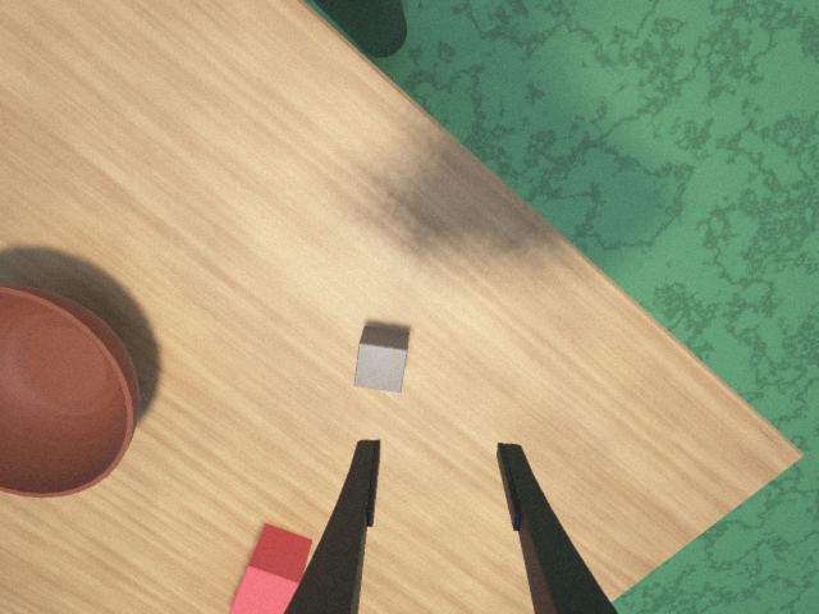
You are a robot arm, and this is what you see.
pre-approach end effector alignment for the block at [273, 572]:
left: 3.7 inches, down: 6.3 inches
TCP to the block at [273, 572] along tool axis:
4.1 inches
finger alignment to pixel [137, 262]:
left: 6.5 inches, up: 0.9 inches
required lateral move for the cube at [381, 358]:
left
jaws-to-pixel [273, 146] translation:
left: 3.3 inches, up: 3.4 inches, forward: 5.7 inches
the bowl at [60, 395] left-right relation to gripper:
left
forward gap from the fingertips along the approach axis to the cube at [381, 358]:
4.5 inches
